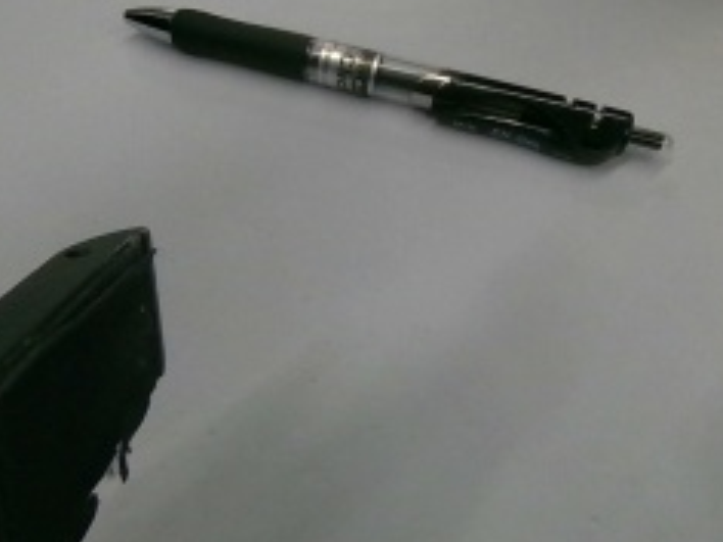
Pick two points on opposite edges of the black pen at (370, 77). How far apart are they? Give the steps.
Real span ~ 14.9 cm
Endpoints: (123, 16), (655, 149)
Apparent span = sqrt((655 - 123)**2 + (149 - 16)**2) = 548 px
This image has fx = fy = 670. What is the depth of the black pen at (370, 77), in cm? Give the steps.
Depth = focal length * real span / apparent span = 670 * 14.9 / 548 = 18.2 cm
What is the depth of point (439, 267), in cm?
15.0
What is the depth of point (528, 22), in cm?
20.4
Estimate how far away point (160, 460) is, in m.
0.123
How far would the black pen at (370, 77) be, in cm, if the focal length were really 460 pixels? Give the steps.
Depth = focal length * real span / apparent span = 460 * 14.9 / 548 = 12.5 cm
